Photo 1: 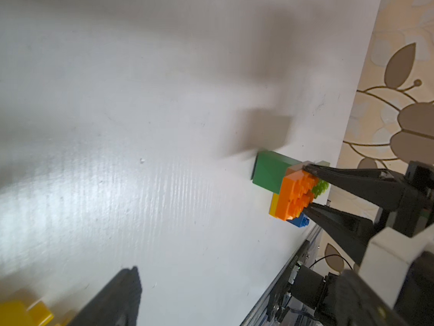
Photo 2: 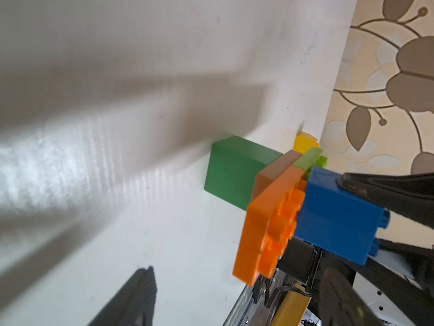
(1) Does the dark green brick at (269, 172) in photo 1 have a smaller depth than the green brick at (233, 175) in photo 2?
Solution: No
